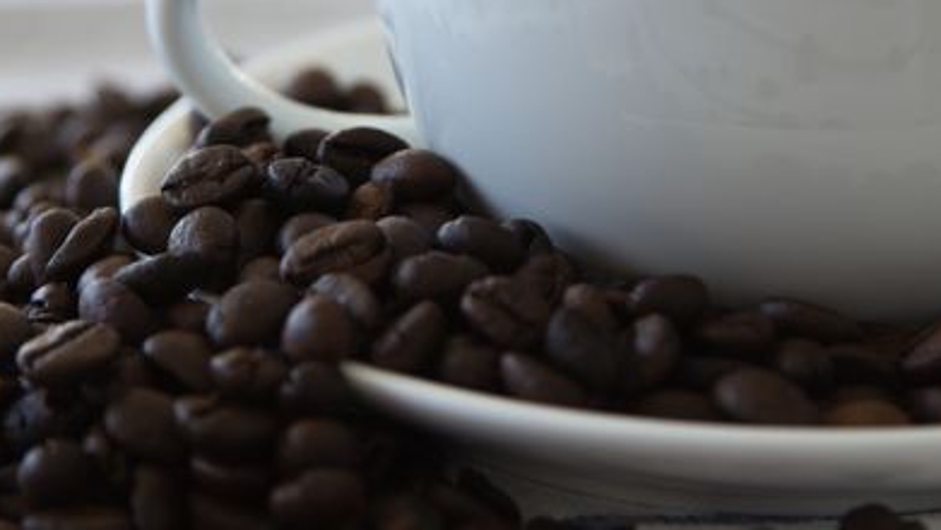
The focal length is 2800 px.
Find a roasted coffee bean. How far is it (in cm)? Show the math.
Position in the image: (338, 254)
Edge pixels: (280, 266), (386, 246)
Span in the image = √((386 − 280)² + (266 − 246)²) = 108 px
Real span ≈ 1.1 cm
Depth = focal length × real span ÷ span in the image = 2800 × 1.1 ÷ 108 = 28.5 cm
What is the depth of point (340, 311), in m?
0.286
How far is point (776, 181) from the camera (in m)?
0.295
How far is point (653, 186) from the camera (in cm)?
29.9
